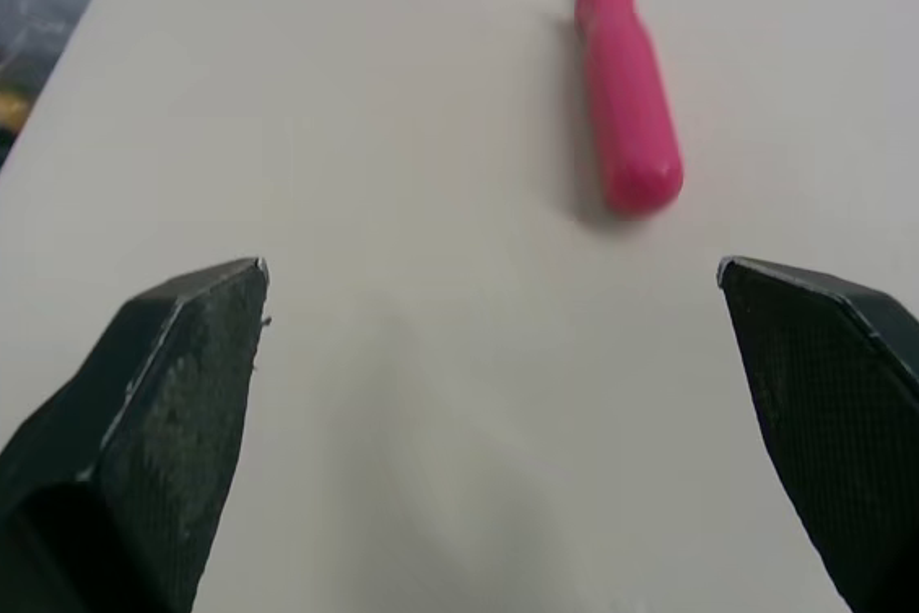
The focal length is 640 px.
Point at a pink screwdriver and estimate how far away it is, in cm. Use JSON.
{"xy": [638, 152], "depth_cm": 16.5}
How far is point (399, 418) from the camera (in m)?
0.140
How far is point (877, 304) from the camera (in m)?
0.070
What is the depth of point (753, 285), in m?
0.091
